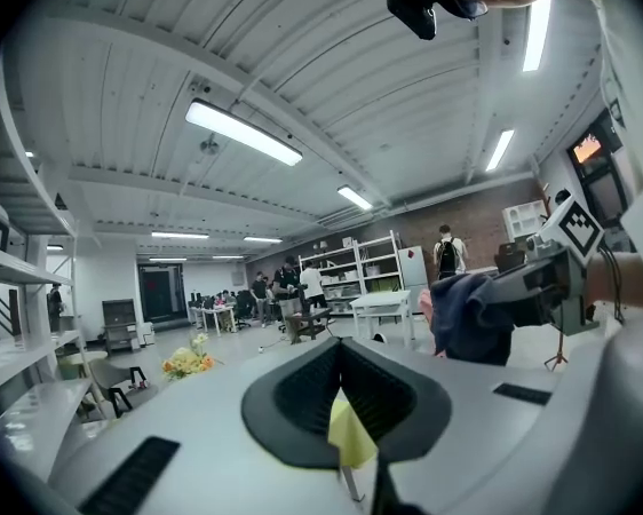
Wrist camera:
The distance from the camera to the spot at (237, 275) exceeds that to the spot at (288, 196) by two hundred seventy-seven centimetres.
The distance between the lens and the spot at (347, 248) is four hundred sixty-one centimetres.
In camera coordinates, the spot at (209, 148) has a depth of one hundred thirty-one centimetres.
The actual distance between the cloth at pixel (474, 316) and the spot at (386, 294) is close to two hundred eighty-seven centimetres.
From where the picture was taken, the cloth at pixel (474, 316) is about fifteen centimetres away.
